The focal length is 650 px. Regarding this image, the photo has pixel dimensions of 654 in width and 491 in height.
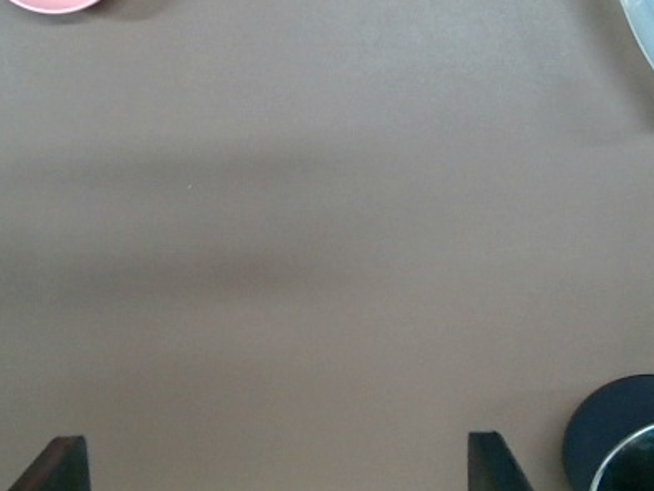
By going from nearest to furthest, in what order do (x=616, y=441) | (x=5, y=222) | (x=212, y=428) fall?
(x=616, y=441) < (x=5, y=222) < (x=212, y=428)

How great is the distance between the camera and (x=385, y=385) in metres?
0.632

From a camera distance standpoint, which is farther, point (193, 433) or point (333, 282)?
point (193, 433)

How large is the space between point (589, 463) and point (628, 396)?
0.070 meters

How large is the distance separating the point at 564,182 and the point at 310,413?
32.6 cm

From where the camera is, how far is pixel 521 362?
2.038 ft

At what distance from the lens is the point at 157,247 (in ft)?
1.979

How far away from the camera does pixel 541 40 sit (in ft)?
1.781

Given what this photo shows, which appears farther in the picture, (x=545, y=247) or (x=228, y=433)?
(x=228, y=433)

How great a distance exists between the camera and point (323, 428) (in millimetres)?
646

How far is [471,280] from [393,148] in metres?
0.143

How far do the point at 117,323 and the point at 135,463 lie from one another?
15.1 cm

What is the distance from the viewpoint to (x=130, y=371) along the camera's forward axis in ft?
2.092

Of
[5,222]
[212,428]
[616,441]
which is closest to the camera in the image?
[616,441]

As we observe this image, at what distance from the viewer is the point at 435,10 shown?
1.770 feet

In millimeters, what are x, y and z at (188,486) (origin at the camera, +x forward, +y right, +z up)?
(669, -141, -245)

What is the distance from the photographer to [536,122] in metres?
0.561

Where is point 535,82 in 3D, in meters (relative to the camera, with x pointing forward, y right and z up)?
(0.552, 0.181, 0.142)

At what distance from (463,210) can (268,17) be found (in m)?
0.243

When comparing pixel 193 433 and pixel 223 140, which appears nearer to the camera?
pixel 223 140

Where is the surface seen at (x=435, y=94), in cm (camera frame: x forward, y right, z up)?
(55.8, 9.5, 13.3)

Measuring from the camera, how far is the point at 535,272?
1.959 feet

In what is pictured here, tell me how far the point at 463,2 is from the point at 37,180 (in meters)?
0.415
